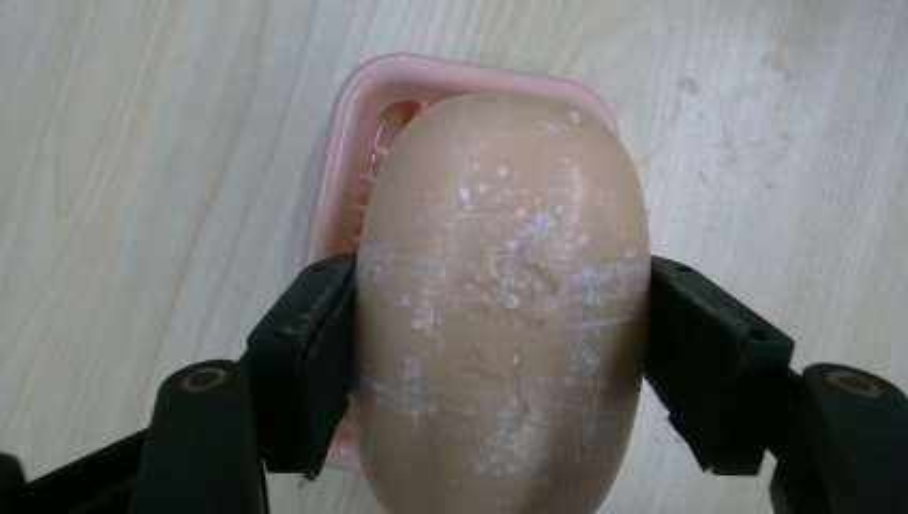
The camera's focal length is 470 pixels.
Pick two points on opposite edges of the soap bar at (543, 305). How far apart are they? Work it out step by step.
True size ≈ 5.2 cm
Edge pixels: (357, 300), (648, 309)
Apparent size = √((648 - 357)² + (309 - 300)²) = 291 px
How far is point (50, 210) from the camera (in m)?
0.17
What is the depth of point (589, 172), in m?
0.08
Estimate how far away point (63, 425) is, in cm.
16.8
